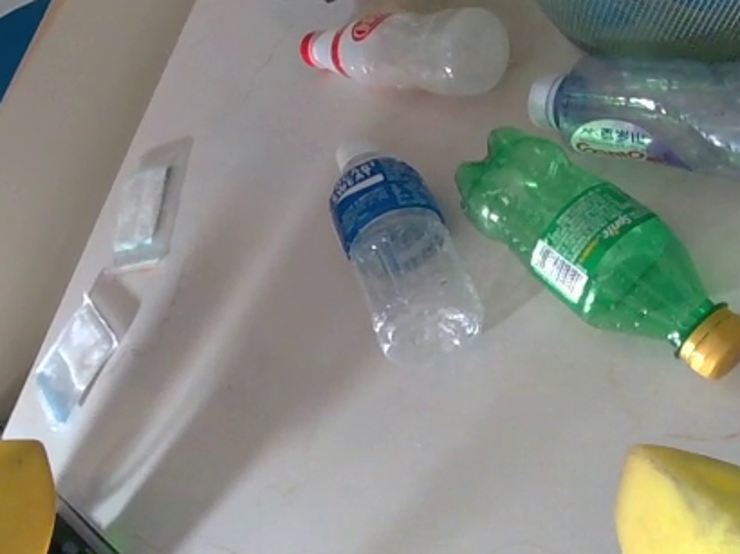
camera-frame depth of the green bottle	12.8 in.
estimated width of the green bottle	2.3 in.
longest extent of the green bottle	6.1 in.
